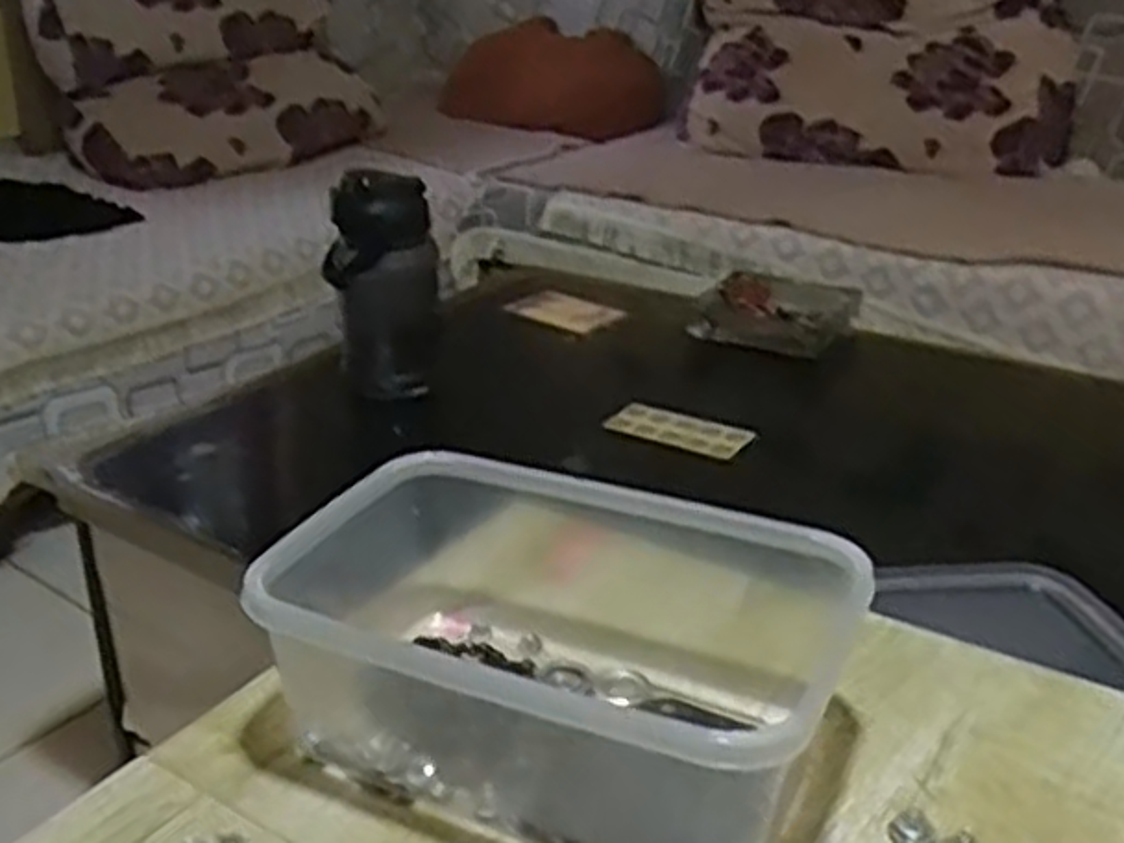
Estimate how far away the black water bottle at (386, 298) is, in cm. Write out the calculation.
Endpoints: (380, 169), (379, 400)
True size ~ 22.4 cm
Apparent size = sqrt((380 - 379)**2 + (400 - 169)**2) = 231 px
Focal length ~ 1180 px
Depth = focal length * true size / apparent size = 1180 * 22.4 / 231 = 114.4 cm
